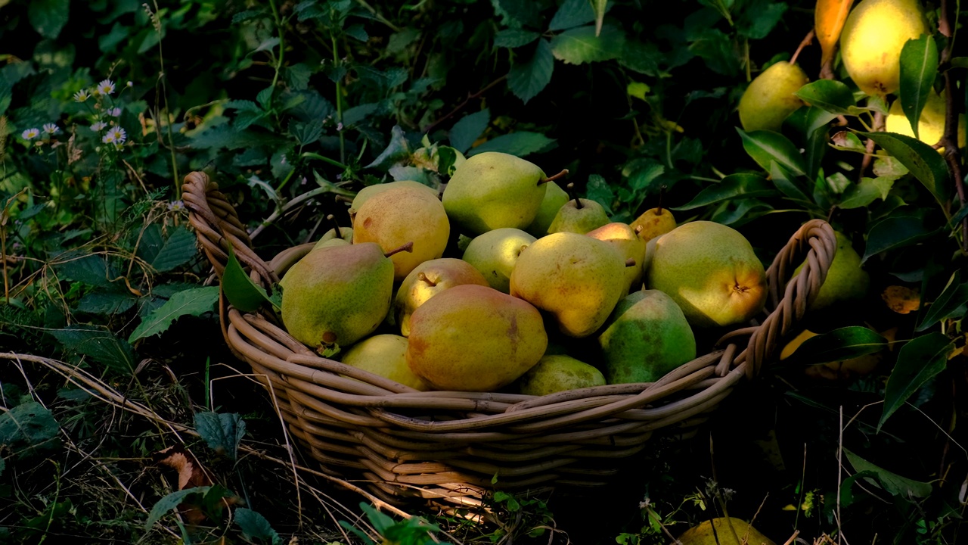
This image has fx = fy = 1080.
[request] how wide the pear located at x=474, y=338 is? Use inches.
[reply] 2.8 in
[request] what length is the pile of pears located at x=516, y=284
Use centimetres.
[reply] 35.5 cm
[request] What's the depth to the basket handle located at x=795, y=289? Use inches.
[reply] 29.2 in
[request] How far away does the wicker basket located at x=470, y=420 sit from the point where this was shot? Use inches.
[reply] 27.1 in
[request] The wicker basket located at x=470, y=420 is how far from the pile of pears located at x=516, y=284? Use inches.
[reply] 5.2 in
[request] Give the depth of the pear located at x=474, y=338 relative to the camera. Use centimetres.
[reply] 71.2 cm
